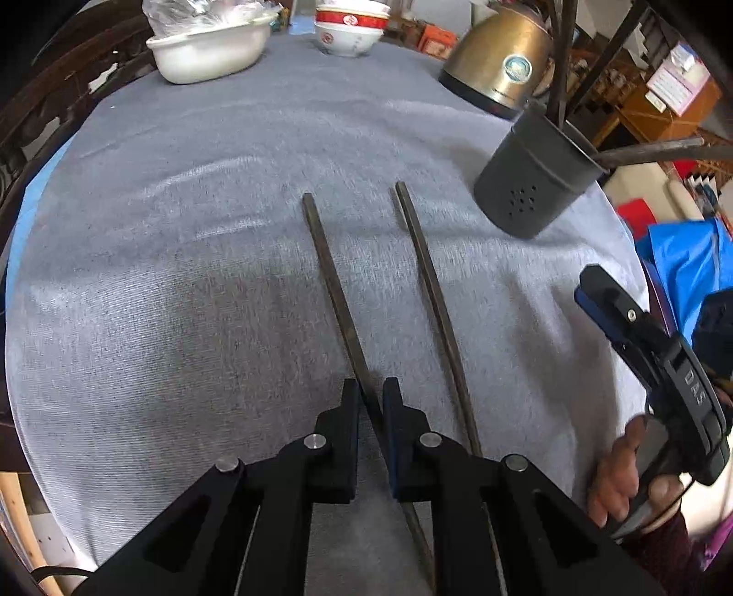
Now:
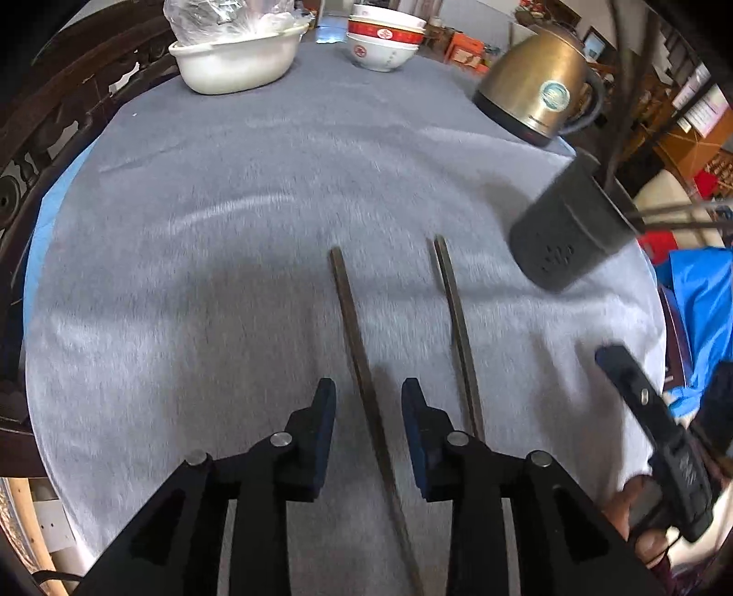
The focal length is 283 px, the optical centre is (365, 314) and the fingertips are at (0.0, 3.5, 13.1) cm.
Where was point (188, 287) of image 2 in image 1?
[160, 241]
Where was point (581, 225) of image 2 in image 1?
[541, 165]
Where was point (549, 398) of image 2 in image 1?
[528, 341]
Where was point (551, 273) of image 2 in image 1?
[518, 217]
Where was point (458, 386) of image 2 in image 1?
[429, 319]
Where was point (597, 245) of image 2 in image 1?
[561, 183]
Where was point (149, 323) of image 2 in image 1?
[121, 275]
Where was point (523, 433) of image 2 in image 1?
[506, 374]
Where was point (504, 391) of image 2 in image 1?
[479, 327]
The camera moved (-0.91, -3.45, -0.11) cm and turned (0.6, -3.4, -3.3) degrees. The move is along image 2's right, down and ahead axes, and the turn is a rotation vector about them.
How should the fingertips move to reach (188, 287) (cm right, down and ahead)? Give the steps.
In image 1: (160, 241)
Lens distortion: too large to triangulate
Estimated depth ≈ 14.3 cm
Right of the camera ≈ -10.5 cm
Down from the camera ≈ -1.6 cm
From the fingertips = (right, down, depth) − fingertips = (-10.5, -1.6, 14.3) − (0.0, 3.5, 13.1) = (-10.5, -5.1, 1.2) cm
Between the fingers? no
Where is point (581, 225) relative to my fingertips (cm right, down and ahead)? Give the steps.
In image 1: (541, 165)
Lens distortion: too large to triangulate
Estimated depth ≈ 13.8 cm
Right of the camera ≈ 14.1 cm
Down from the camera ≈ -5.8 cm
From the fingertips = (right, down, depth) − fingertips = (14.1, -5.8, 13.8) − (0.0, 3.5, 13.1) = (14.1, -9.3, 0.7) cm
Between the fingers? no
